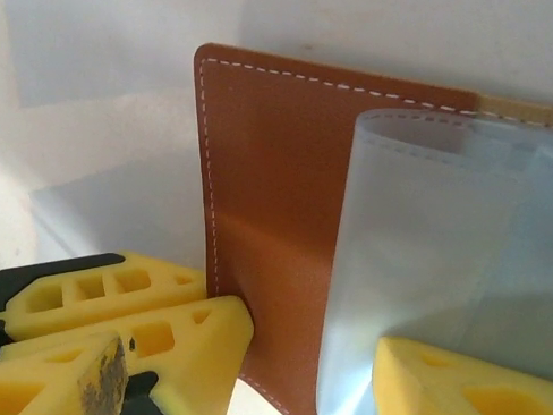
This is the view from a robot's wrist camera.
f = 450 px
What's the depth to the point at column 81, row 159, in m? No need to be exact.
0.18
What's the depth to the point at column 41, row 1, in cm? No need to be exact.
16
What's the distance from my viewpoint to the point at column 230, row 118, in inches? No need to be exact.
4
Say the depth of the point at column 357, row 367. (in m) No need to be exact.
0.10
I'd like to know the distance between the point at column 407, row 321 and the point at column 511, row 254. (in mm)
23
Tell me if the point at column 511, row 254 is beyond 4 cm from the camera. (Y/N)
Y
